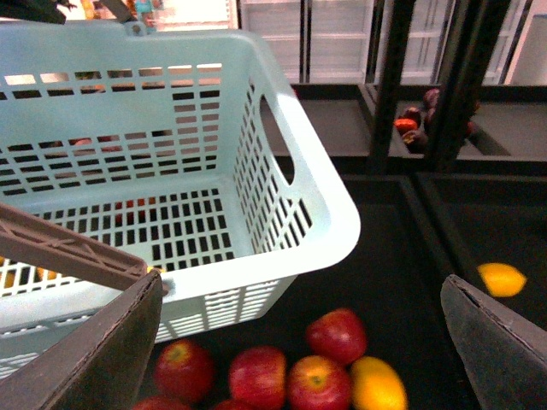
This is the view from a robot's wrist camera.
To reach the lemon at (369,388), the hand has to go right.
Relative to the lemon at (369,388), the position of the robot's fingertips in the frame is higher.
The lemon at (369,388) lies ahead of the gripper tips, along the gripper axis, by 6.1 inches.
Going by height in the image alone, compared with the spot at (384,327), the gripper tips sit higher.
